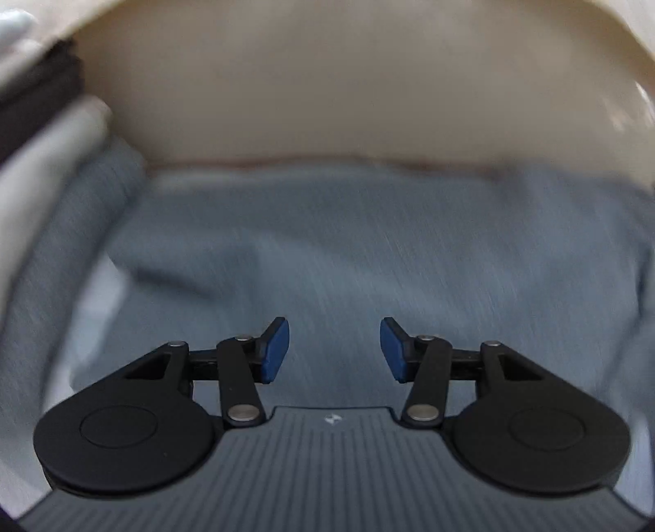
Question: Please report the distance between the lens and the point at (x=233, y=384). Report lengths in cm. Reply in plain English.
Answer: The camera is separated from the point at (x=233, y=384) by 7.3 centimetres.

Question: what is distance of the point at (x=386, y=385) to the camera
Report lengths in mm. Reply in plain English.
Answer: The z-distance from the camera to the point at (x=386, y=385) is 222 millimetres.

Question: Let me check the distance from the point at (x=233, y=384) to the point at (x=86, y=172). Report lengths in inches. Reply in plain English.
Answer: Measured in 3D, the distance from the point at (x=233, y=384) to the point at (x=86, y=172) is 13.6 inches.

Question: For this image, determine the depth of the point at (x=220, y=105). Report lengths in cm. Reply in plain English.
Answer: The range from the camera to the point at (x=220, y=105) is 31.5 centimetres.

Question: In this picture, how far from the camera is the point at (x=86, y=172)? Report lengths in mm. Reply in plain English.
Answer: Measured from the camera, the point at (x=86, y=172) is 256 millimetres away.

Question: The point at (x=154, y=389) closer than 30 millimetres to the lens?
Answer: no

